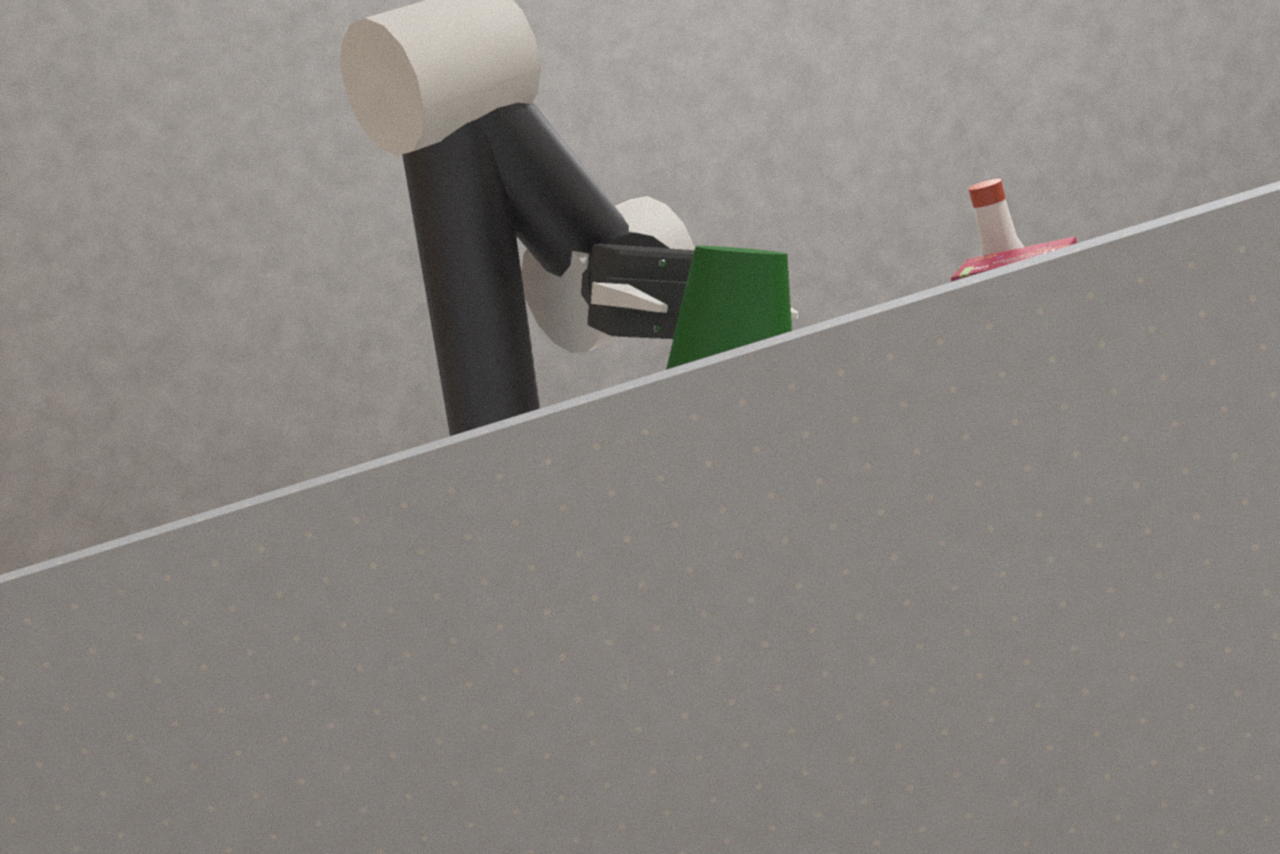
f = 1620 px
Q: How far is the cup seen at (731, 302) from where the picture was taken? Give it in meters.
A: 0.96 m
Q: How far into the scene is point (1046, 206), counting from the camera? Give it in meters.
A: 4.50 m
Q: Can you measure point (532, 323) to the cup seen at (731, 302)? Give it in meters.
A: 3.42 m
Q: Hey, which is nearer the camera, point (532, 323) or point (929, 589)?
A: Point (929, 589)
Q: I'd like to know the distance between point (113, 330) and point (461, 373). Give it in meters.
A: 3.24 m
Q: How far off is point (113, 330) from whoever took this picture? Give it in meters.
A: 4.20 m
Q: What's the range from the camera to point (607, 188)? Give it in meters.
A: 4.31 m
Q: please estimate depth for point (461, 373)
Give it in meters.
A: 1.21 m
